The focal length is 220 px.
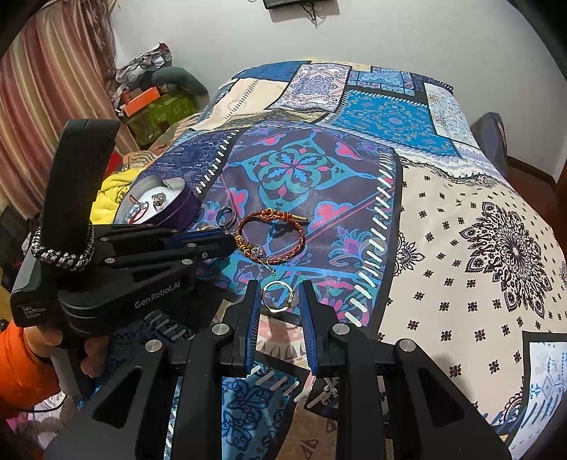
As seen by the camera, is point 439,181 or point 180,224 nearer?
point 439,181

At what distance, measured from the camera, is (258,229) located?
7.86 inches

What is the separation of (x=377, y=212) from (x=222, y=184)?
0.538ft

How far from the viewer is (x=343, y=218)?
177 millimetres

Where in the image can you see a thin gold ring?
(278, 296)

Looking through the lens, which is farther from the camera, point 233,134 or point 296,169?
point 233,134

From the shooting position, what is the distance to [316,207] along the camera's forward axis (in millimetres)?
187

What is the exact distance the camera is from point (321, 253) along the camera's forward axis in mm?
169

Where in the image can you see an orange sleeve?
(25, 368)

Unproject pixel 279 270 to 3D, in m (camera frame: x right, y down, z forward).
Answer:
(0.002, 0.028, 0.168)

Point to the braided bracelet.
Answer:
[271,235]

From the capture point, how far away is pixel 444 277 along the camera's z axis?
0.361 feet

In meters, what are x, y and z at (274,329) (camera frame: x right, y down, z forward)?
(-0.001, 0.065, 0.138)

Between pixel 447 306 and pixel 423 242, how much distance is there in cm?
6.0

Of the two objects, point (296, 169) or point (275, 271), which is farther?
point (296, 169)

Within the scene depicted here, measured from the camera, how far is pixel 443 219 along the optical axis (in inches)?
5.38

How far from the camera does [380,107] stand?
414 millimetres

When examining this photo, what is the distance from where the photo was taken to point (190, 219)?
0.218m

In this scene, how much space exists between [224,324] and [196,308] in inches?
3.51

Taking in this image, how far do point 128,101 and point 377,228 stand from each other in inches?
72.52
